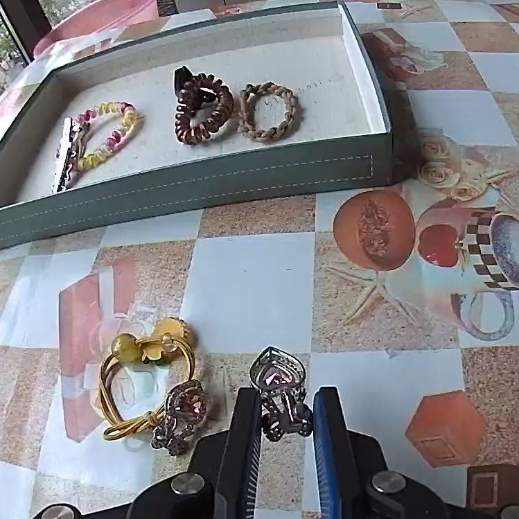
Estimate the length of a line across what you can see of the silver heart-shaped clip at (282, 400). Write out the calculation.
Actual span ≈ 2.7 cm
Endpoints: (272, 347), (289, 434)
Apparent span = √((289 - 272)² + (434 - 347)²) = 89 px
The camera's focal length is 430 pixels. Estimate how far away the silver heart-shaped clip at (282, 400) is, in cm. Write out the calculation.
Depth = focal length × actual span / apparent span = 430 × 2.7 / 89 = 13.0 cm
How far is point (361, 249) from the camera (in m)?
0.20
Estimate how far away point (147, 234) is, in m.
0.23
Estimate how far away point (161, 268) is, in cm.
21.9
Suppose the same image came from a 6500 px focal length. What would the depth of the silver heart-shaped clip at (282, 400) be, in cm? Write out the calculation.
Depth = focal length × actual span / apparent span = 6500 × 2.7 / 89 = 197.2 cm
